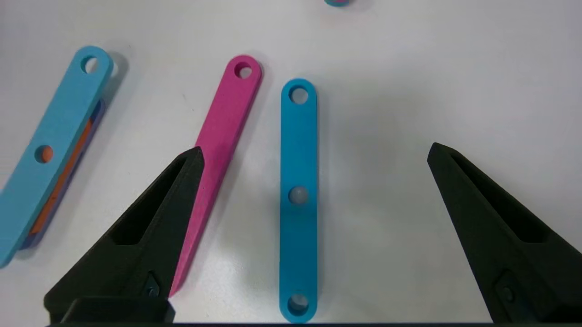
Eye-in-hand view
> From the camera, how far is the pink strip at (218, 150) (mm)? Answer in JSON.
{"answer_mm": 148}
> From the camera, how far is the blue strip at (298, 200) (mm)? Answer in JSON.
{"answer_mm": 147}
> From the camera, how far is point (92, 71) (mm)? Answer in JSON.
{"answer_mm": 155}
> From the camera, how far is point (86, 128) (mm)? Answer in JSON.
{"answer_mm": 151}
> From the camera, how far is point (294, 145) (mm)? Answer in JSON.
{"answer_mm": 146}
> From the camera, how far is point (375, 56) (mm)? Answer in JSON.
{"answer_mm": 156}
